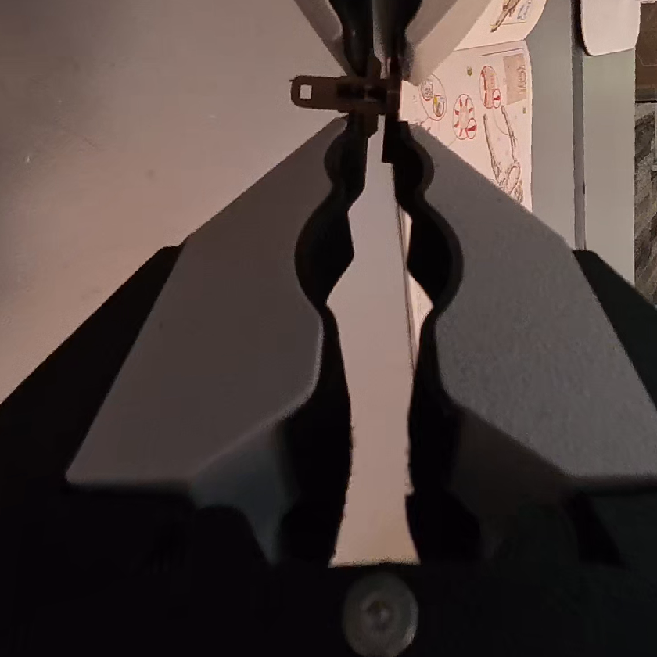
Need depth of the point at 346,284 from the camera.
247 mm
What's the difference between how far the point at 56,367 is and how far the point at 143,651 is from the camera?
26 mm
Estimate the camera's range to the point at 98,462.
74 mm
